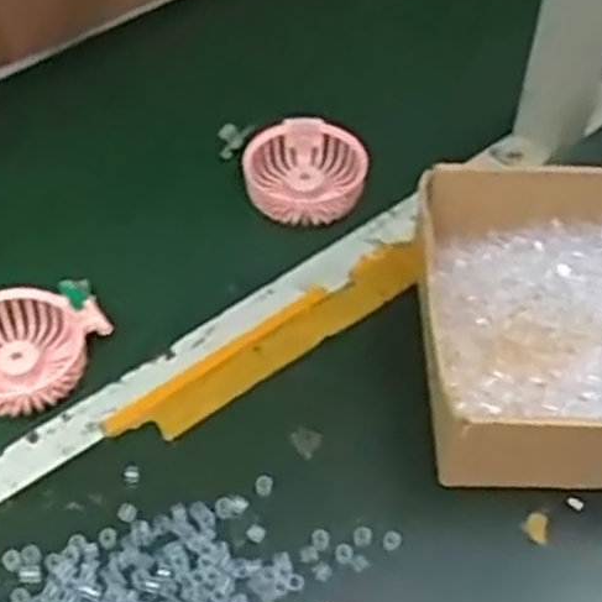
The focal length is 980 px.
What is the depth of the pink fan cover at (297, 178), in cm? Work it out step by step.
Edge pixels: (242, 169), (368, 169)
Real size ≈ 9.9 cm
Apparent size = 368 - 242 = 126 px
Depth = focal length * real size / apparent size = 980 * 9.9 / 126 = 77.0 cm
